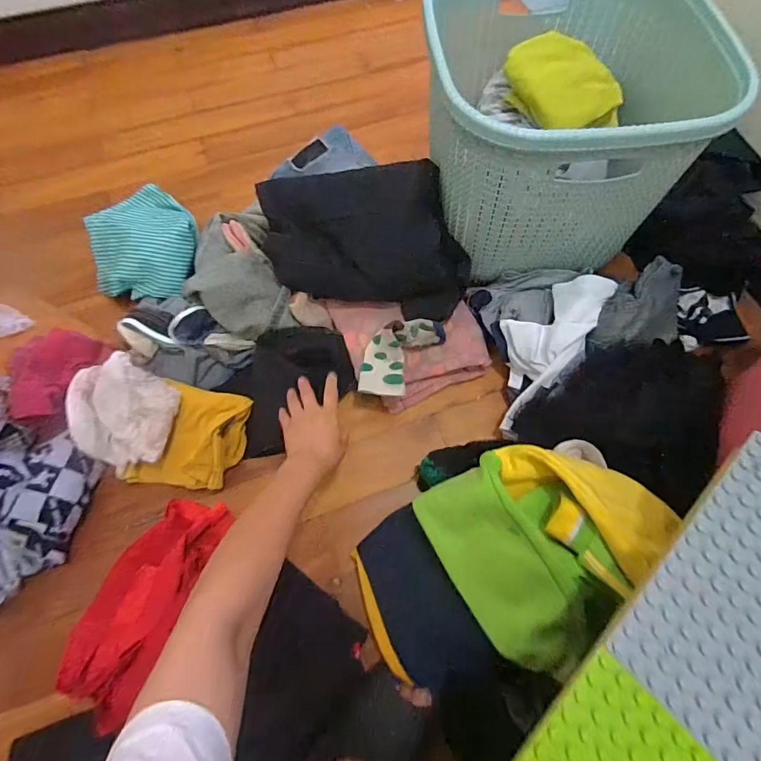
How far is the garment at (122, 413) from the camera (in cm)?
68.4
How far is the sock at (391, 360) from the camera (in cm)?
70.6
